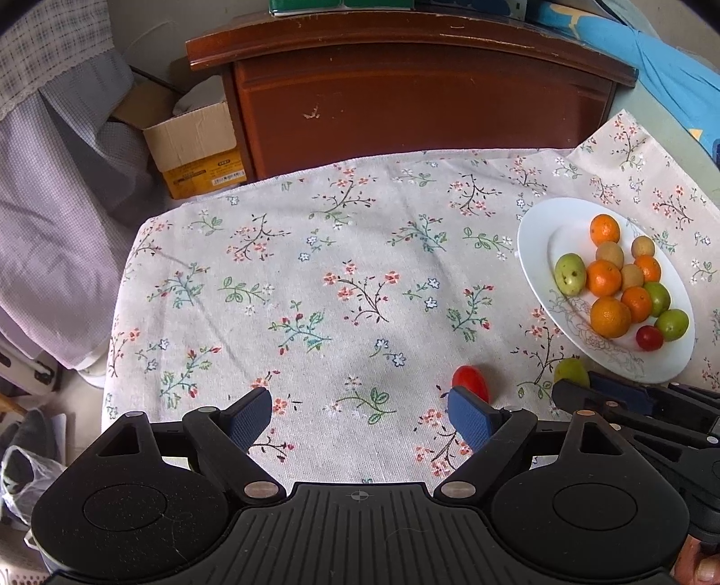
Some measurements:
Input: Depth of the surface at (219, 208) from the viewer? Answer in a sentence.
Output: From the look of it, the surface at (219, 208) is 0.297 m from the camera.
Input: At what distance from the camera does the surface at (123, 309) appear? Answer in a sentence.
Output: Relative to the camera, the surface at (123, 309) sits at a depth of 0.236 m.
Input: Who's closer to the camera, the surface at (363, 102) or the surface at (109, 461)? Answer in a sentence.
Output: Comparing the surface at (363, 102) with the surface at (109, 461), the nearer to the camera is the surface at (109, 461).
